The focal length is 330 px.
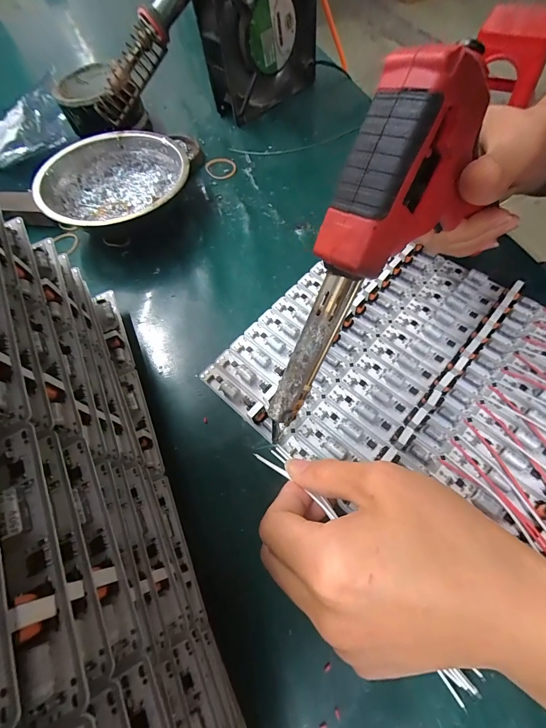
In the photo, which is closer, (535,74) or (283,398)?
(283,398)

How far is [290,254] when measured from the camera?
0.900 feet

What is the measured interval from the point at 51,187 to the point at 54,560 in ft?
1.070

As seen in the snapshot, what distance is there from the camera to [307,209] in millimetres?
293

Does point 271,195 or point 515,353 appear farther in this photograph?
point 271,195

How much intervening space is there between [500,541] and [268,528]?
3.49 inches

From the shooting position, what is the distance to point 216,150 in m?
0.349

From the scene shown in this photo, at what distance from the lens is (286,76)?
0.362 m

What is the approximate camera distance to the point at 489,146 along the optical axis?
6.28 inches

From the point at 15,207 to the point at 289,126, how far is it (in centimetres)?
29.2

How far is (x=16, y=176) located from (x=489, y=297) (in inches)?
18.83

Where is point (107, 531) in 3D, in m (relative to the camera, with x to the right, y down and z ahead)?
(-0.057, 0.058, 0.113)

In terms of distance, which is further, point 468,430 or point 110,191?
point 110,191

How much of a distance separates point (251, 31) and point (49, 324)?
1.101 feet

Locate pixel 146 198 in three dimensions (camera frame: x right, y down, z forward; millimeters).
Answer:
(-115, -151, 299)

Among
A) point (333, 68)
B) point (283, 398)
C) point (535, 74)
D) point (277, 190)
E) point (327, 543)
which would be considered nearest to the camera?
point (327, 543)

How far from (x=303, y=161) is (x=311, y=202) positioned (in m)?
0.064

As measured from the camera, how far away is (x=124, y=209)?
30.2cm

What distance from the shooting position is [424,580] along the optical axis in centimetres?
11.2

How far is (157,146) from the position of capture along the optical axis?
12.31 inches

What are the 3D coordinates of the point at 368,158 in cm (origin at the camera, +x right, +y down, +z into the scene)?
(3.8, -8.1, 12.8)

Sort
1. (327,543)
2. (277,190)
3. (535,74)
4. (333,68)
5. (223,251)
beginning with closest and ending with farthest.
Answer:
1. (327,543)
2. (223,251)
3. (277,190)
4. (333,68)
5. (535,74)

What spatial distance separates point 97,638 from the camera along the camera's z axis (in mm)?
89
